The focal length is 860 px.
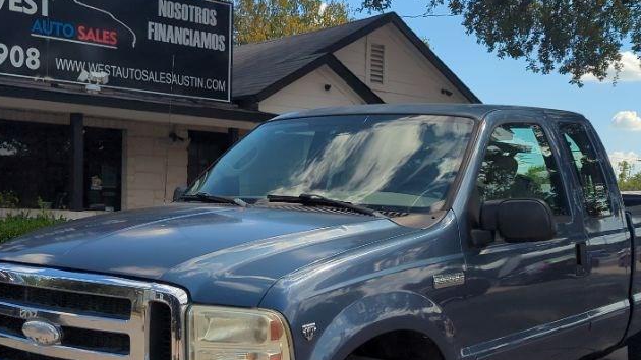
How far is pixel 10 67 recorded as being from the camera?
11.3 m

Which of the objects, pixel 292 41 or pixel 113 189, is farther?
pixel 292 41

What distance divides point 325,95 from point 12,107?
6149 millimetres

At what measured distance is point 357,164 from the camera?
4505 mm

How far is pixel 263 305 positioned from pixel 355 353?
2.24ft

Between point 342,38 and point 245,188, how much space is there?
1267cm

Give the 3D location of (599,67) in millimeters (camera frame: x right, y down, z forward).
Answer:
(4772, -1910, 14804)

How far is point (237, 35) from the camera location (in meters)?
39.1

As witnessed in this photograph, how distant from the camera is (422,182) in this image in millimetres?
4277

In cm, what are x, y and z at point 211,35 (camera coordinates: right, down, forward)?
(-170, -225, 1355)

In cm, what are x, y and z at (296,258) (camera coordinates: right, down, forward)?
(-9, 31, 335)

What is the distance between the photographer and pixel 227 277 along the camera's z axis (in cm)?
317

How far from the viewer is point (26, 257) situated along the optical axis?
143 inches

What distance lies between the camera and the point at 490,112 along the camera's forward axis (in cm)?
471

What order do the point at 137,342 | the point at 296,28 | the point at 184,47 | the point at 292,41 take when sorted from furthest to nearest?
1. the point at 296,28
2. the point at 292,41
3. the point at 184,47
4. the point at 137,342

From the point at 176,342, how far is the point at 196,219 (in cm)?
94

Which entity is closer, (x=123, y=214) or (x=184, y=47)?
(x=123, y=214)

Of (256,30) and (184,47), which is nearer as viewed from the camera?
(184,47)

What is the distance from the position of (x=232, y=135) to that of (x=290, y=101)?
4.48ft

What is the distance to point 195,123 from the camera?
44.6 ft

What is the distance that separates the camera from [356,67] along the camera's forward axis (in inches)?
706

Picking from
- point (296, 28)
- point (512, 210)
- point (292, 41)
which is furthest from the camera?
point (296, 28)

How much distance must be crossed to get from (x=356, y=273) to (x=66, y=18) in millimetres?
9566
